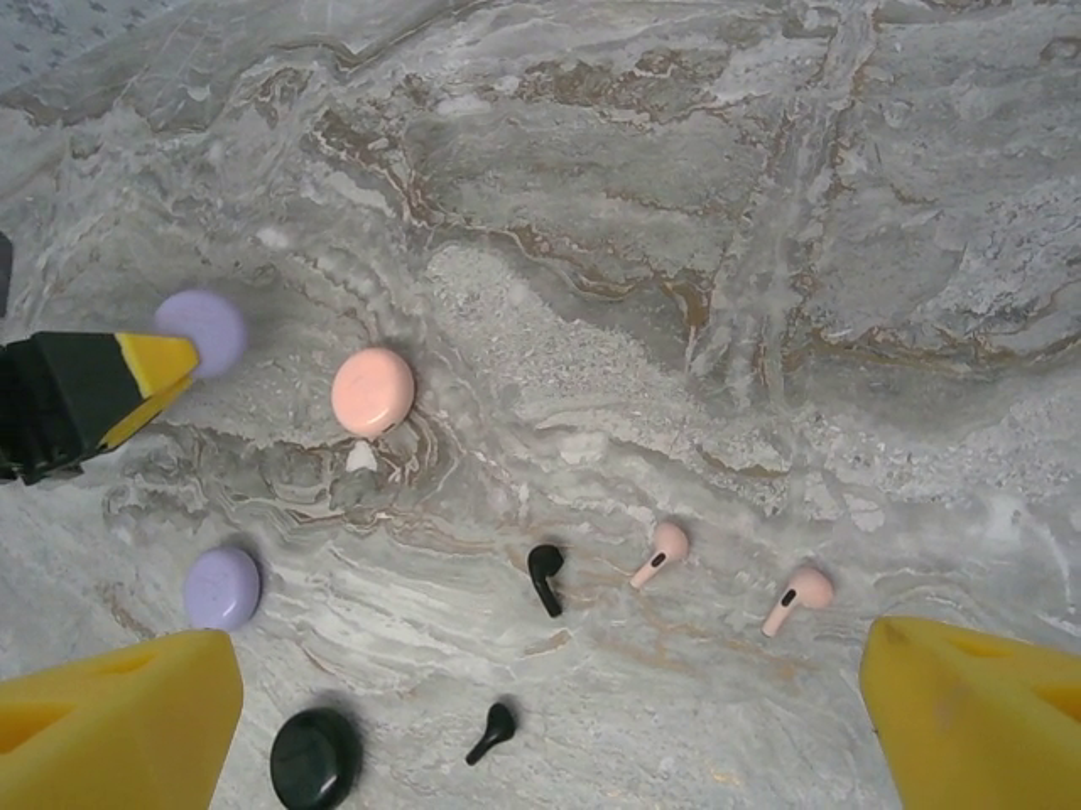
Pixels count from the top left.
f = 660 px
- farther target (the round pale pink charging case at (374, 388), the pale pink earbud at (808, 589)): The round pale pink charging case
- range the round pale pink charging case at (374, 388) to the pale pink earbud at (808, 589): 23.2 cm
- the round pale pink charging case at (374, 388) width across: 4.9 cm
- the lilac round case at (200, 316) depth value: 34.5 cm
